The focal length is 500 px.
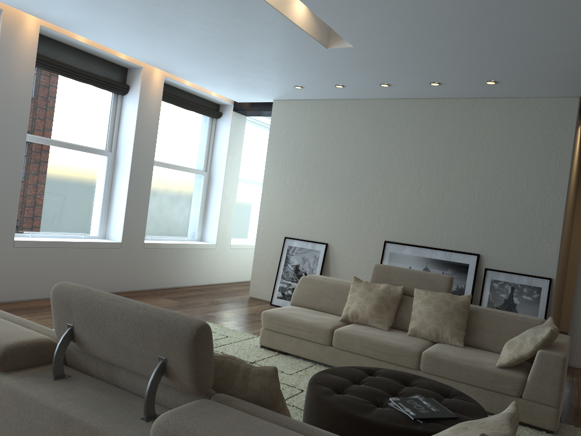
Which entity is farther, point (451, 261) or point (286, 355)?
point (451, 261)

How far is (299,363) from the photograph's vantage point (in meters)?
4.48

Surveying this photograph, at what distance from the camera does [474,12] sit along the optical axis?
3763 mm

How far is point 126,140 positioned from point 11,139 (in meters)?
1.64

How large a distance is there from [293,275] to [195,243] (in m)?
1.82

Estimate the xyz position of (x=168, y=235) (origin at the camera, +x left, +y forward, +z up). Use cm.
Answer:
(190, 785, -28)

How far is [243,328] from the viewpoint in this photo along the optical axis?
5.58 metres

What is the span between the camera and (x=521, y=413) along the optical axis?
364 cm

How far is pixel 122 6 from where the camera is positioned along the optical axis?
4.54 meters

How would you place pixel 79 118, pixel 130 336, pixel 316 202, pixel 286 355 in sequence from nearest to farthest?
1. pixel 130 336
2. pixel 286 355
3. pixel 79 118
4. pixel 316 202

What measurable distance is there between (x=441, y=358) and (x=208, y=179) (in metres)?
5.50

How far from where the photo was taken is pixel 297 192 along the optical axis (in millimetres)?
7267

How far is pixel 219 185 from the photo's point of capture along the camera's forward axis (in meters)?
8.38

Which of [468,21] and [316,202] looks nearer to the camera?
[468,21]

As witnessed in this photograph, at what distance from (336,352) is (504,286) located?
2.47m

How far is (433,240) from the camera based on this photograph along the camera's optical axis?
6.23 metres

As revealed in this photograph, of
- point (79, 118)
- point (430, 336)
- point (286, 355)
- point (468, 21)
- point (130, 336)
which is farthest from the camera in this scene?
point (79, 118)

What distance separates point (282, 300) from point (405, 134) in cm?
281

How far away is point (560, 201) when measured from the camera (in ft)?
18.2

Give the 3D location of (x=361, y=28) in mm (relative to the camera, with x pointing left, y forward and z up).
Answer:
(-616, 4350, 1636)

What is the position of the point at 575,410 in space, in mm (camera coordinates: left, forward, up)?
(-2388, 4215, -1609)

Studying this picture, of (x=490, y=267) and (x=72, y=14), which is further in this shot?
(x=490, y=267)

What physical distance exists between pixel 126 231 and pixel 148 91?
1896 millimetres
